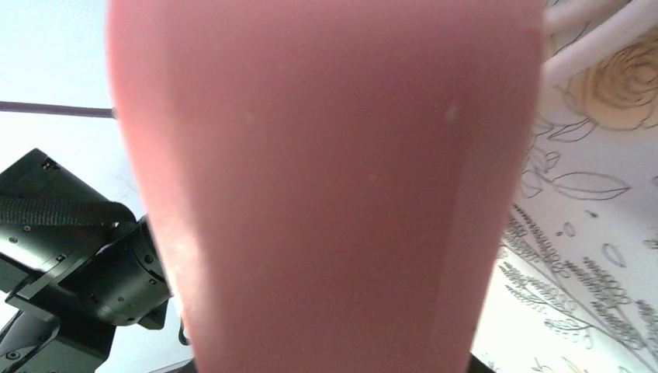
Prompt: Is the camera more than 100 centimeters away from the point at <8, 156>? Yes or no?
Response: no

Prompt: What depth would a depth sensor at the camera report for the point at <614, 226>? In cm, please.
Response: 9.2

Prompt: Looking at this photo, what's the depth of the point at <39, 32>? In cm, please.
Response: 40.8

Prompt: Are the camera and the point at <21, 69> separated by more than 18 centimeters? Yes or no?
Response: yes

Prompt: Find the distance between the point at <41, 280> and the camera. In cm, please.
Response: 19.9

Prompt: Which is further into the scene, the point at <552, 168> or the point at <36, 56>?
Response: point at <36, 56>

